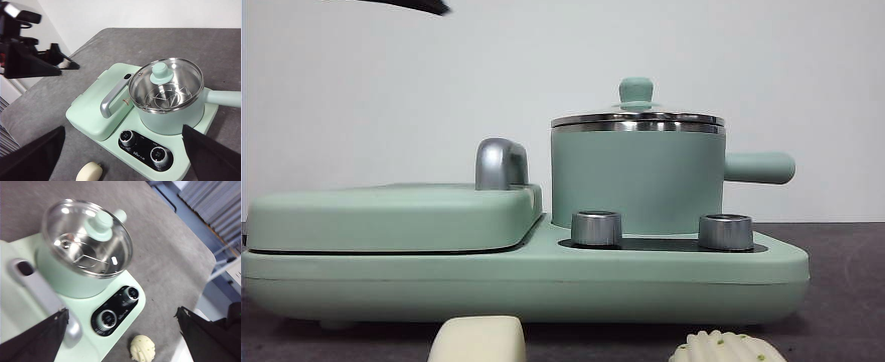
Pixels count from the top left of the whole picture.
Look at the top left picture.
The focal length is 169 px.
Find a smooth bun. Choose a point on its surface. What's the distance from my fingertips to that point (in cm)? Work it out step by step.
Where the fingertips would meet: pixel (124, 130), depth ≈ 12.3 cm
Smooth bun: pixel (89, 172), depth ≈ 39.1 cm
Ahead = object depth - fingertip depth = 39.1 - 12.3 = 26.8 cm
Right of the fingertips ≈ -7.8 cm
Down from the fingertips ≈ 16.0 cm
Straight-line distance = √(ahead² + right² + down²) = √(26.8² + (-7.8)² + 16.0²) = 32.2 cm
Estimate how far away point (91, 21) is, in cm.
114.6
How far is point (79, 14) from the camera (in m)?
1.165
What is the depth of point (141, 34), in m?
0.865
